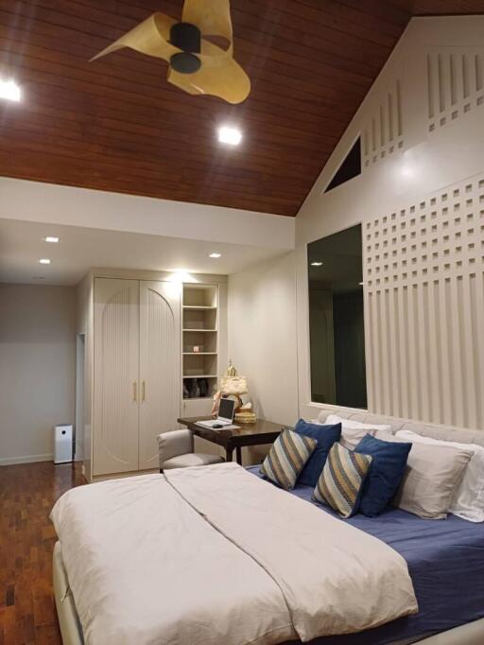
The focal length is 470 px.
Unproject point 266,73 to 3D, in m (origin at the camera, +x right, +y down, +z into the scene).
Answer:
(0.18, -1.89, 3.56)

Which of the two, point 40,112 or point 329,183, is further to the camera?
point 329,183

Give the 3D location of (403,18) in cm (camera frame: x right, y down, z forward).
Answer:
(120, -226, 347)

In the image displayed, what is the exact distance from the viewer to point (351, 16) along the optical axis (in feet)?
10.9

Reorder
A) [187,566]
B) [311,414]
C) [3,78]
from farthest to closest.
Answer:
[311,414]
[3,78]
[187,566]

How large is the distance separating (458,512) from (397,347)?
130 cm

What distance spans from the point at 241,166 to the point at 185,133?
649mm

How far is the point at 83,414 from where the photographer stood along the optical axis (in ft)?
22.0

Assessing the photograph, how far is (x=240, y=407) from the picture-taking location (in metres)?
5.37

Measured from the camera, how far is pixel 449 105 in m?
3.22

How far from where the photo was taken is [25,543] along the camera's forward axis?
12.7ft

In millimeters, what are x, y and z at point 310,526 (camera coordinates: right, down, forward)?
(347, 1030, 2365)

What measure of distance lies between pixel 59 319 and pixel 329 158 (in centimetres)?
471

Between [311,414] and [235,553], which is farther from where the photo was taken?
[311,414]

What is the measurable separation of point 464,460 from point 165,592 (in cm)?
182

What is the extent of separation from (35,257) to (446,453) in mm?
4524

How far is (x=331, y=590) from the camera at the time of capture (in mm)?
1844

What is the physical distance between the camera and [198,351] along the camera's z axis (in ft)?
21.5

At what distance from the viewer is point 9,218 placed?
377 cm

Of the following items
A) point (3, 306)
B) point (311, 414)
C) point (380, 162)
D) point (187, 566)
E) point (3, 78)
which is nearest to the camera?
point (187, 566)

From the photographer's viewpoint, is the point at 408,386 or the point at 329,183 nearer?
the point at 408,386

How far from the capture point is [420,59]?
11.3ft

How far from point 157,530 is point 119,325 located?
3.82 m
